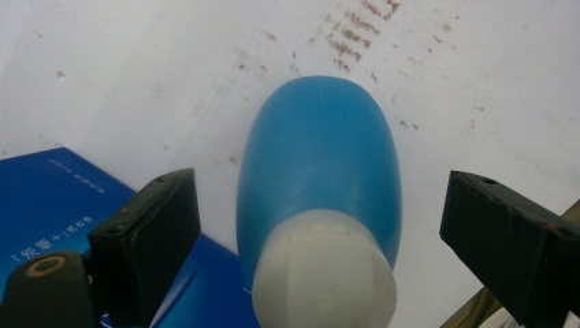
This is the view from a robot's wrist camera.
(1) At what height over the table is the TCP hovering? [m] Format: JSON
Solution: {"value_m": 0.139}
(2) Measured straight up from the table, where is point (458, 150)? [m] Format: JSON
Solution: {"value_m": 0.000}
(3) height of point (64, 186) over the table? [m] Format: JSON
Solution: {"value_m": 0.046}
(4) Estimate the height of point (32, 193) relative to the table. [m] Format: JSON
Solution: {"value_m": 0.069}
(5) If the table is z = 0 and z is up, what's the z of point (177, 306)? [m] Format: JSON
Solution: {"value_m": 0.088}
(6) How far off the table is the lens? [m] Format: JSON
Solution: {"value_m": 0.247}
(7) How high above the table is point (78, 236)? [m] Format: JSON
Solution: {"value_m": 0.081}
